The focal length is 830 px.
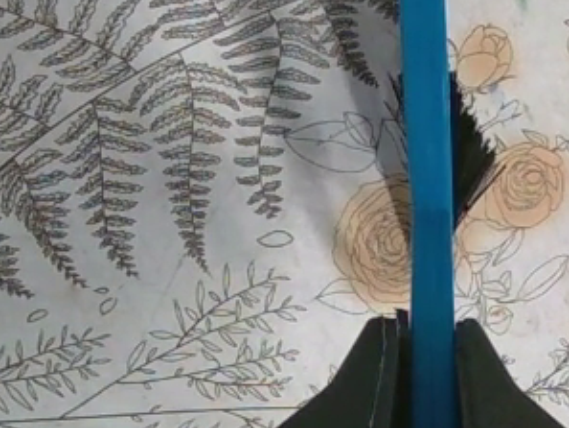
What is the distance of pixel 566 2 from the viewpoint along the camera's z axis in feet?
0.755

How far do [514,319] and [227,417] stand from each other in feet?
0.296

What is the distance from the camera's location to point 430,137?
0.143 meters

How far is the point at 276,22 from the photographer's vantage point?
0.717 ft

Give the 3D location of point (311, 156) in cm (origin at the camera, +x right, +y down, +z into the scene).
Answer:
(0.8, -1.5, 22.7)

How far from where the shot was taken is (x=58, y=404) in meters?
0.229

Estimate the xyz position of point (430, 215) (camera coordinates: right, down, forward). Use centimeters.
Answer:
(2.5, 0.0, 14.0)

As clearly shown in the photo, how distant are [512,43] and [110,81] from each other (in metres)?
0.109

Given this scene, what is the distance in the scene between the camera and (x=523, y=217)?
9.49 inches

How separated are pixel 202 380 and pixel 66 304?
0.135 feet

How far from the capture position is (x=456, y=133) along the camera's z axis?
23.1cm

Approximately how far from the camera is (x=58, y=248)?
8.69 inches

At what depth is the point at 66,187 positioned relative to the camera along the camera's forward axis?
218 millimetres

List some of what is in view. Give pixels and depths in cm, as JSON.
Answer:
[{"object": "blue brush", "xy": [422, 102], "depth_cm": 14.5}]

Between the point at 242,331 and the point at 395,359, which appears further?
the point at 242,331

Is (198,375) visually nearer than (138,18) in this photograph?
No

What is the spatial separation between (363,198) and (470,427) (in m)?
0.144

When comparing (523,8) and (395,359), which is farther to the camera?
(523,8)
